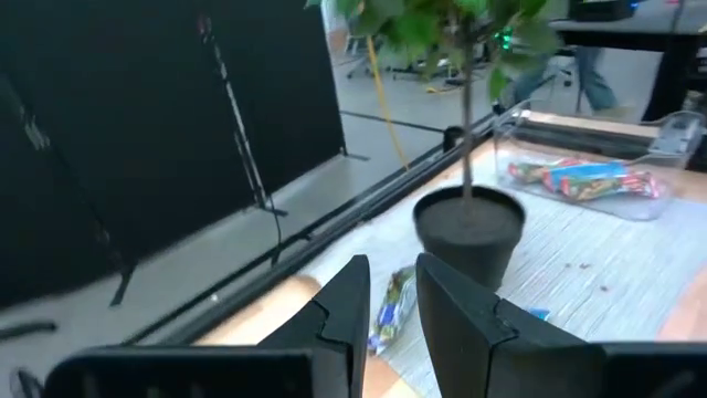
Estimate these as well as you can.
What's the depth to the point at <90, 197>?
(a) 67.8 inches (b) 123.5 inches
(a)
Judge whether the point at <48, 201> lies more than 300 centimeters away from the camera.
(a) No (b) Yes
(a)
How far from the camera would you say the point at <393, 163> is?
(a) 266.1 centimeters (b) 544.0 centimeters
(a)
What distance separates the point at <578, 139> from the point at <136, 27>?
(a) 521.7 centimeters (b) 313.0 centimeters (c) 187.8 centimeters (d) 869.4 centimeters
(c)
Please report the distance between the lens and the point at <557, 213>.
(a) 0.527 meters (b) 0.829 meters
(a)
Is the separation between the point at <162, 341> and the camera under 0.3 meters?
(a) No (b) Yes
(a)
